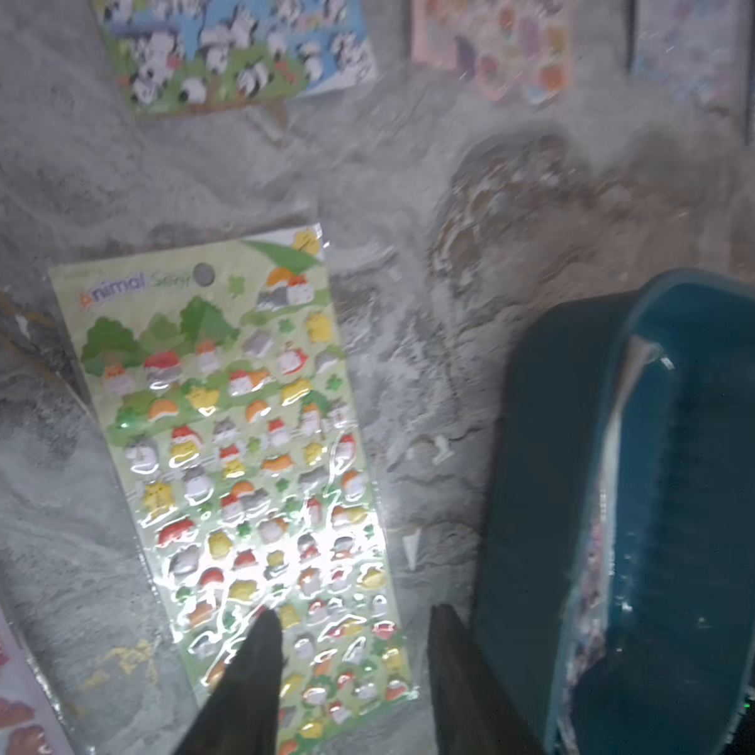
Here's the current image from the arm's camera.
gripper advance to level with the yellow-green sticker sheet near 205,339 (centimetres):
9
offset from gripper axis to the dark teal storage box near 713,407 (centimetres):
right by 21, down by 3
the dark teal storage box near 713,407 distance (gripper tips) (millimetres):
259
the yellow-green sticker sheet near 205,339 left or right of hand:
left
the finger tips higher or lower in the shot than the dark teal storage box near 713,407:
lower
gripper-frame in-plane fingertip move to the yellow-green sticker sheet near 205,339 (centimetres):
left by 6, up by 3
